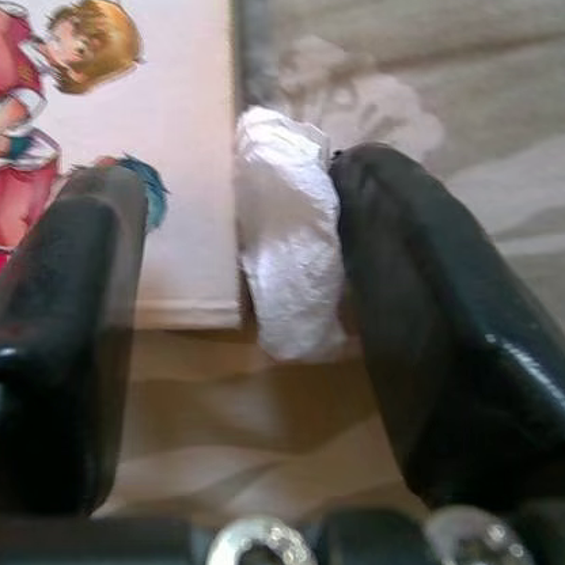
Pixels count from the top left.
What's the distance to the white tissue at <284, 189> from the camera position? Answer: 106mm or so.
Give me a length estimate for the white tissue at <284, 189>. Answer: I make the white tissue at <284, 189> about 50mm.
